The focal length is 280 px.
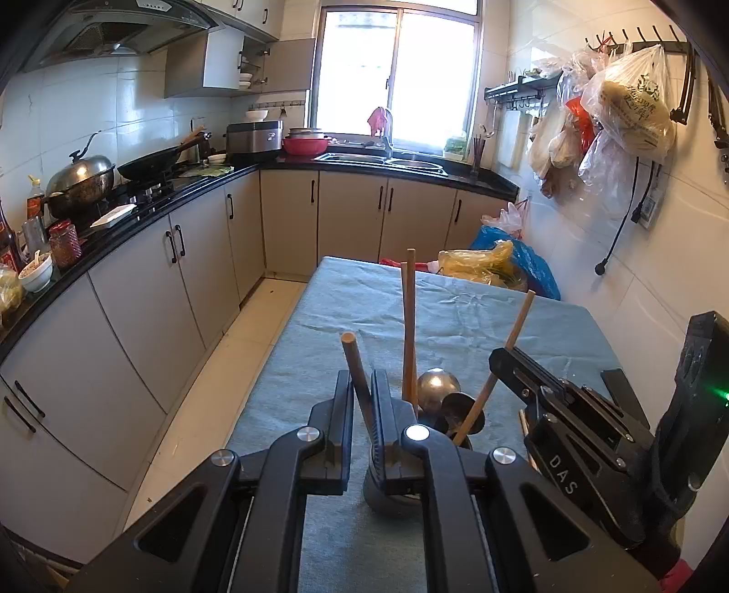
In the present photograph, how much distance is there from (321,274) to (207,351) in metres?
0.988

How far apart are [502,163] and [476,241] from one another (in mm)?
834

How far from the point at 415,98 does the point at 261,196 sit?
4.199 ft

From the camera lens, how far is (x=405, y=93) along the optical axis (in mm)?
1553

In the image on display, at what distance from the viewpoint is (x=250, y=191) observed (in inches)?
53.53

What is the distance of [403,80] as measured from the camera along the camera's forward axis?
4.893 ft

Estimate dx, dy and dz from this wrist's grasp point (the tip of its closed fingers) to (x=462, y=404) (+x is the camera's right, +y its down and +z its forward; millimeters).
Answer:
(79, 43, 70)

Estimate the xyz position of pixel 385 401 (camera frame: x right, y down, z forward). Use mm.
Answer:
(8, 34, 97)

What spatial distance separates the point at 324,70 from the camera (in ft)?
4.965

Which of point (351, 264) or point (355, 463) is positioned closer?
point (355, 463)

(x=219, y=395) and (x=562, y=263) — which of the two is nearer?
(x=562, y=263)

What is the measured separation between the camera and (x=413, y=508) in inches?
7.44

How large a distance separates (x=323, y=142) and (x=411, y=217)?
78.0 centimetres

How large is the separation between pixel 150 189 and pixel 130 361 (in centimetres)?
63.4

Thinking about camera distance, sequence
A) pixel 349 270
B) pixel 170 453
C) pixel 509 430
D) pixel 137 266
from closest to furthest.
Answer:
pixel 509 430
pixel 349 270
pixel 137 266
pixel 170 453

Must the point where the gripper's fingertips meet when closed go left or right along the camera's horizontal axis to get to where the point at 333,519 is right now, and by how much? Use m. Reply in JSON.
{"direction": "left", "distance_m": 0.028}

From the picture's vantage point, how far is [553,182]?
0.861 meters

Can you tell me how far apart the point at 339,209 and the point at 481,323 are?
121.3 centimetres

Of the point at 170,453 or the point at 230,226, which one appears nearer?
the point at 170,453

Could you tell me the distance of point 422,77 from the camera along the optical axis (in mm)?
1453

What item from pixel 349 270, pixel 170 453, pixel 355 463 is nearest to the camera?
pixel 355 463

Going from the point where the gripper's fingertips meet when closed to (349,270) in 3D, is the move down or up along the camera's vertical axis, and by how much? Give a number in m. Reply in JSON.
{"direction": "up", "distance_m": 0.109}

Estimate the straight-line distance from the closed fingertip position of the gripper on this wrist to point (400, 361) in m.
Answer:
0.283

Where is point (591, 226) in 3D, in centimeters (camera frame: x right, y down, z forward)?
(76.8, -26.3, 67.5)

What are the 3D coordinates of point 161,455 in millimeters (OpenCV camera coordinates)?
(-810, 601, 787)

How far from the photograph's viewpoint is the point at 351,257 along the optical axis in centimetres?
168.0

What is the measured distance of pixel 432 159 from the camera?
5.582ft
